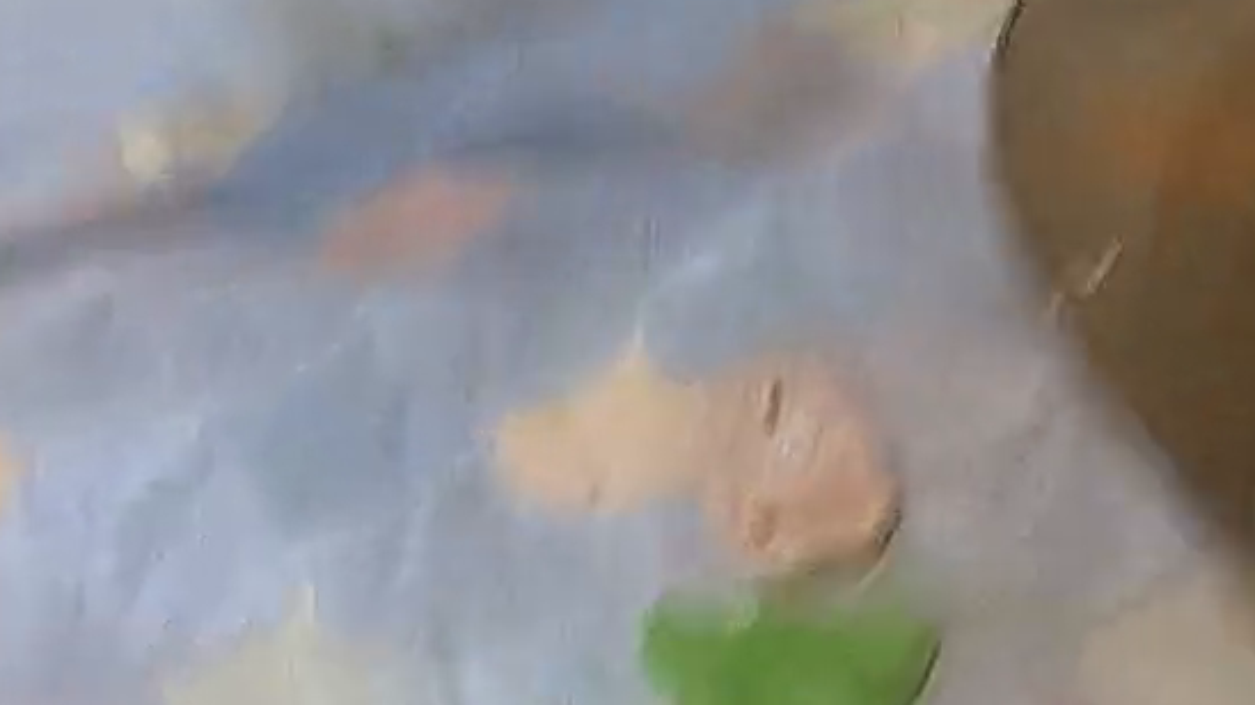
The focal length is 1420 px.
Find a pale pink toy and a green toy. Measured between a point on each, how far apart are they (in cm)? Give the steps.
Pale pink toy: pixel (804, 472), depth ≈ 27.0 cm
Green toy: pixel (795, 676), depth ≈ 24.0 cm
Difference in the image plane ≈ 3.5 cm
Depth difference = 27.0 − 24.0 = 3.0 cm
Straight-line distance = √(difference in the image plane² + depth difference²) = √(3.5² + 3.0²) = 4.6 cm
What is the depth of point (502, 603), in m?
0.281
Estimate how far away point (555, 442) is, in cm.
30.8
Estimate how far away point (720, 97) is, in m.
0.345
